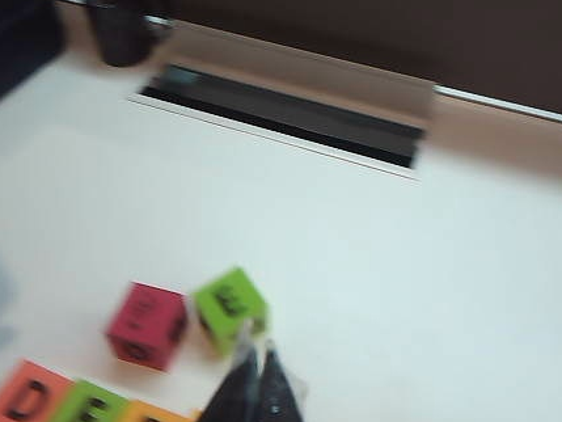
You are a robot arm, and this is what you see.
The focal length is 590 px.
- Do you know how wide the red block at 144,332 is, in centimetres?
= 5.9
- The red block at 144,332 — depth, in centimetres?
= 50.4
